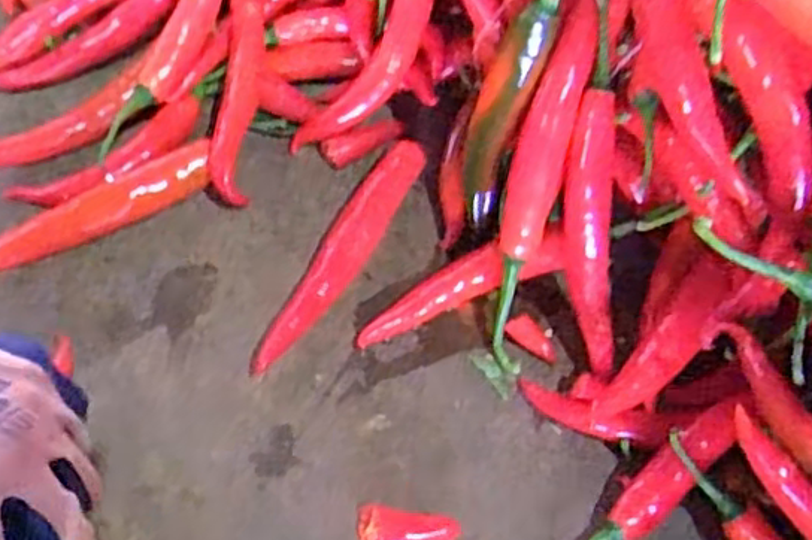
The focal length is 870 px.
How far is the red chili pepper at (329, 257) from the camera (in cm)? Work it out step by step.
Endpoints: (414, 141), (258, 375)
Real size ≈ 13.5 cm
Size in the image = sqrt((414 - 258)^2 + (375 - 141)^2) = 281 px
Distance = focal length * real size / size in the image = 870 * 13.5 / 281 = 41.8 cm
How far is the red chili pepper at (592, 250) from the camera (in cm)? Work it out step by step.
Endpoints: (594, 88), (592, 374)
Real size ≈ 12.6 cm
Size in the image = sqrt((594 - 592)^2 + (374 - 88)^2) = 286 px
Distance = focal length * real size / size in the image = 870 * 12.6 / 286 = 38.3 cm
